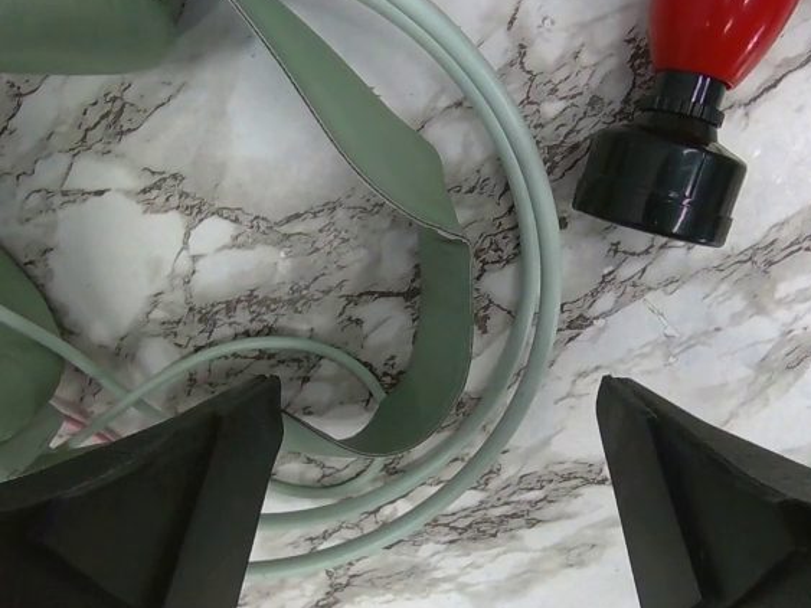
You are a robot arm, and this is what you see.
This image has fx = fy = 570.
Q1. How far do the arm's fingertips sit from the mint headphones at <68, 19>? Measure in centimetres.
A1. 11.4

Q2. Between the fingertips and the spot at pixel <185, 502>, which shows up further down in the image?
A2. the spot at pixel <185, 502>

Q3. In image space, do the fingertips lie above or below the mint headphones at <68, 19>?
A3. below

